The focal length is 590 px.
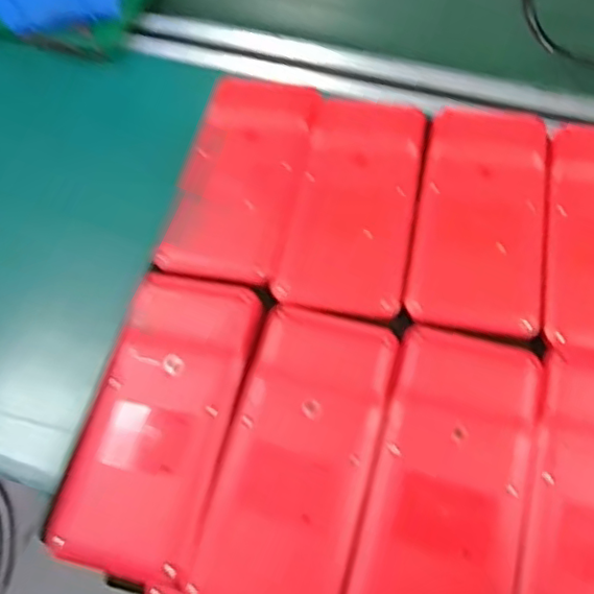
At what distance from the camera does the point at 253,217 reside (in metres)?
0.307

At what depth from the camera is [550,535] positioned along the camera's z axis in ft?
0.795

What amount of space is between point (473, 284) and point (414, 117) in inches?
3.91

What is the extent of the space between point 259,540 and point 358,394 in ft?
0.223

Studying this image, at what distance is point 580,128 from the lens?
0.285 meters

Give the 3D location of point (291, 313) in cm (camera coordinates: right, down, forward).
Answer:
(-0.1, 0.6, 28.8)

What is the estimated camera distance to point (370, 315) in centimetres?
28.1

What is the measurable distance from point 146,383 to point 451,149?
18.8 centimetres

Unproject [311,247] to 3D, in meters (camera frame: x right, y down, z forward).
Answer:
(0.009, -0.026, 0.298)

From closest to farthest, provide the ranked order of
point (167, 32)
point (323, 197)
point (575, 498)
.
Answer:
point (575, 498) < point (323, 197) < point (167, 32)

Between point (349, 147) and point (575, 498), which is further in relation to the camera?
point (349, 147)

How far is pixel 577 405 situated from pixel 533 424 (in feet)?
0.067

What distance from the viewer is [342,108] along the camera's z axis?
31.8 cm

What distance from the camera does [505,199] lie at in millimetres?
284

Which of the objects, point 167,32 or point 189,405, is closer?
point 189,405

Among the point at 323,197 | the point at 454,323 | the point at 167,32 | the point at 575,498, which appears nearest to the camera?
the point at 575,498

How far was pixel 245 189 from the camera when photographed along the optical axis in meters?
0.310

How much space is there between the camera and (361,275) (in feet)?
0.942

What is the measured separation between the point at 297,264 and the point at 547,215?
0.418ft

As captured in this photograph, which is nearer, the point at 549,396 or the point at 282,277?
the point at 549,396

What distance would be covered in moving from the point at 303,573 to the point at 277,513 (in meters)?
0.024

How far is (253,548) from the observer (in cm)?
26.9

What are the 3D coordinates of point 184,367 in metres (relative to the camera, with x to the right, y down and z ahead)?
(-0.049, 0.029, 0.292)
